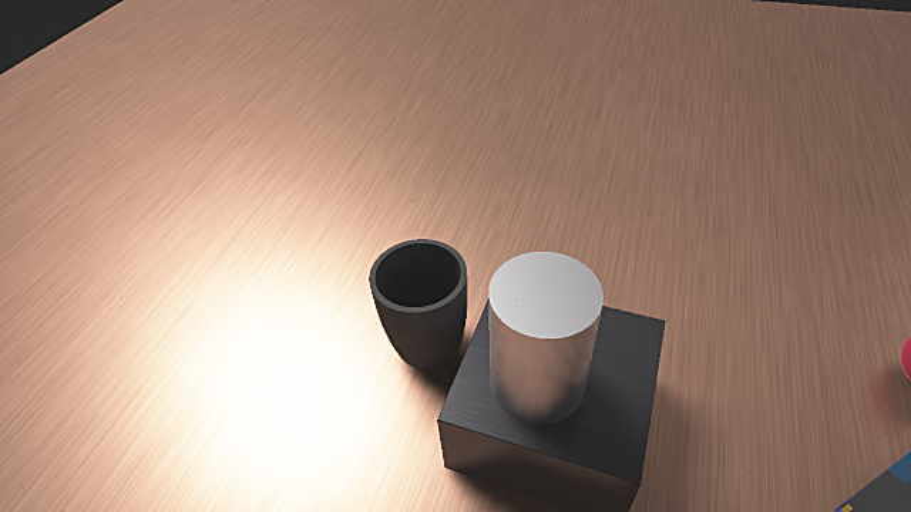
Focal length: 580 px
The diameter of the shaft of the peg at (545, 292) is 0.05 m.
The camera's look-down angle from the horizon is 46°.
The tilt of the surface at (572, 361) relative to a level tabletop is 90°.
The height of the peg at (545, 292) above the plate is 0.07 m.
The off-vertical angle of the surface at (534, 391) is 0°.
